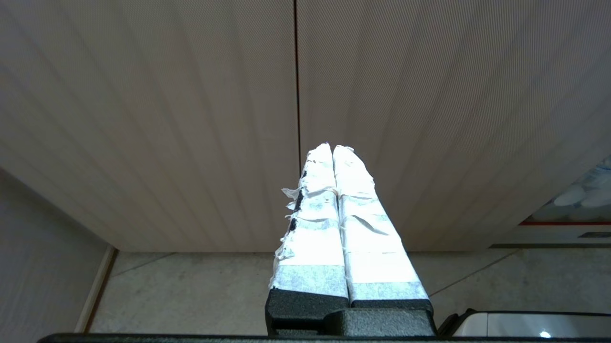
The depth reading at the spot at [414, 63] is 29 centimetres.
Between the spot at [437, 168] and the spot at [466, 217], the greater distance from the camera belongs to the spot at [466, 217].
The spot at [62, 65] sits 30 centimetres from the camera.
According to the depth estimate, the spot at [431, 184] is 48 centimetres from the camera.
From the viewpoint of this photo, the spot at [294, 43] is 27 centimetres away.
